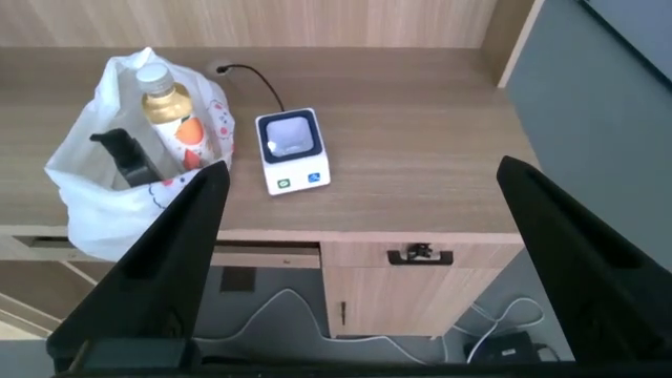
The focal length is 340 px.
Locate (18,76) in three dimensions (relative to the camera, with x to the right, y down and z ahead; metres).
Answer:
(-0.683, -0.241, 0.733)

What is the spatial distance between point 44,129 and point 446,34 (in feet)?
2.686

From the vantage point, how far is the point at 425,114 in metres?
0.643

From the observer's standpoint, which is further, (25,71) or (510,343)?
(510,343)

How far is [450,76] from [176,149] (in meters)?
0.553

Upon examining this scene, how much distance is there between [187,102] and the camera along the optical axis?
1.482 feet

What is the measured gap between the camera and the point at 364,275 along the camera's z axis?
0.640m

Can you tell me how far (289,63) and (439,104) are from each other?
0.334 metres

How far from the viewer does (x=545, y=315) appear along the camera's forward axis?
1133 millimetres

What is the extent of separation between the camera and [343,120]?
24.93 inches

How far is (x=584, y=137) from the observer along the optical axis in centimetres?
166.5

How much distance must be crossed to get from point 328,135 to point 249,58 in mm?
313

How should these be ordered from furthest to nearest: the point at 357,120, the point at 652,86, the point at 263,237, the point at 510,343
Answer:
the point at 652,86 > the point at 510,343 > the point at 357,120 > the point at 263,237

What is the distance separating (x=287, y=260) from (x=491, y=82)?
1.776 feet

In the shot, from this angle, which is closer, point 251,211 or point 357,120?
point 251,211

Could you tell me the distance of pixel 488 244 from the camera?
53.4cm

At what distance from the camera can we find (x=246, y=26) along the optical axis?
74.6 centimetres

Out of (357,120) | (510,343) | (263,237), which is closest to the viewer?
(263,237)

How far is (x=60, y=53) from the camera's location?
0.787m

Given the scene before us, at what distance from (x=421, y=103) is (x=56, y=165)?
595 mm

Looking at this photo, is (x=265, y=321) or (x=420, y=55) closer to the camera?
(x=420, y=55)

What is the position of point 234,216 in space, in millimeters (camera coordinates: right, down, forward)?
(-148, 43, 503)

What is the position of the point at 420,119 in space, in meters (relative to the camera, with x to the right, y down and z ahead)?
(0.157, -0.127, 0.635)
